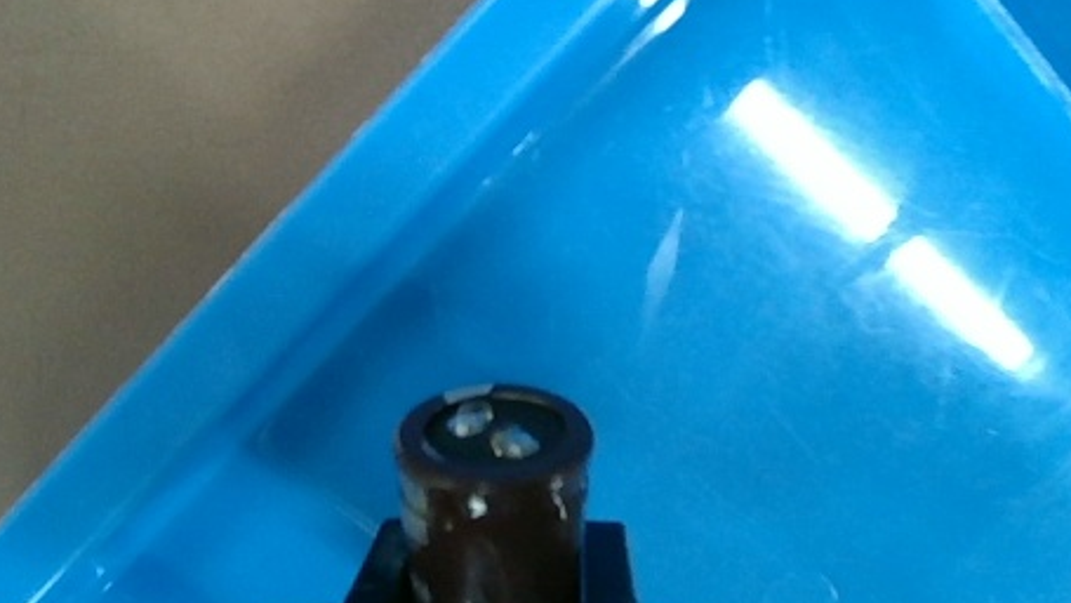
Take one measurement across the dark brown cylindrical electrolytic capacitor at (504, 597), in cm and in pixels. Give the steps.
Physical size ≈ 2.4 cm
Edges: (417, 597), (580, 597)
Apparent size = 580 − 417 = 163 px
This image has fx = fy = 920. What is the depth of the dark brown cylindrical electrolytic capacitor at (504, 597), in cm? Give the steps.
Depth = focal length × physical size ÷ apparent size = 920 × 2.4 ÷ 163 = 13.5 cm
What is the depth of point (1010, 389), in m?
0.180
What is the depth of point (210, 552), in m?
0.178
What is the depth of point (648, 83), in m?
0.157
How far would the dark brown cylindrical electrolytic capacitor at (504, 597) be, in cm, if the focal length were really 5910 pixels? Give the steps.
Depth = focal length × physical size ÷ apparent size = 5910 × 2.4 ÷ 163 = 87.0 cm
